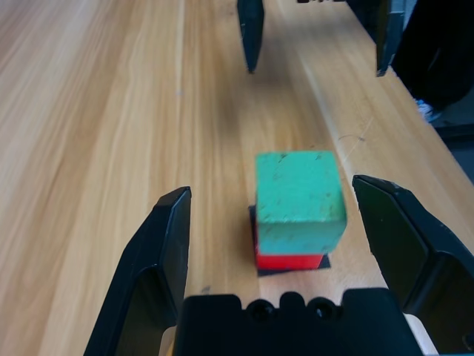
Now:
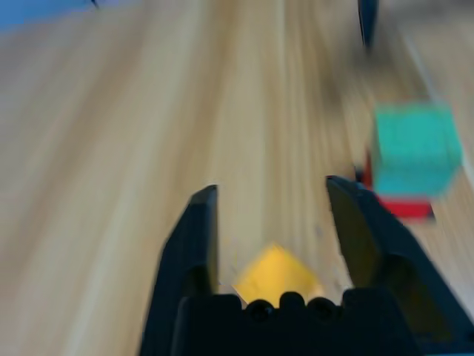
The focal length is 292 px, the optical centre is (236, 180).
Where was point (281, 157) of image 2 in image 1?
hidden
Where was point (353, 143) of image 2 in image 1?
[249, 177]
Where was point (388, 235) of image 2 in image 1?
on the gripper
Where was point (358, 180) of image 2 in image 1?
[253, 224]
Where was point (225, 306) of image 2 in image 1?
on the gripper
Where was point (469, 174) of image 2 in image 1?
hidden
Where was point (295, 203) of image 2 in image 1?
hidden
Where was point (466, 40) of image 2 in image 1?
[356, 67]
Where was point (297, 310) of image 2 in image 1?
on the gripper
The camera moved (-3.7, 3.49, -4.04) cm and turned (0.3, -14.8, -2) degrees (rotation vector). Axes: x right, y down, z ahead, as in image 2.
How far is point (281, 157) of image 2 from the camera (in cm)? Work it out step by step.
In image 1: hidden, so can't triangulate
Depth by eye ~ 28.2 cm
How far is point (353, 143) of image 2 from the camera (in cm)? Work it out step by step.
In image 1: (249, 177)
Lens distortion: small
Without the rotation = (249, 177) rotated by (-0.3, 14.8, 2) degrees = (327, 180)
Disparity in y = 180 - 143 = 37 px
Pixels from centre = 180 - 180 = 0 px
Depth = (focal length * move down - pixels from centre * move ahead) / disparity = (292 * 3.49 - 0 * (-4.04)) / 37 = (1019.08 - 0) / 37 = 1019.08 / 37 = 27.5 cm
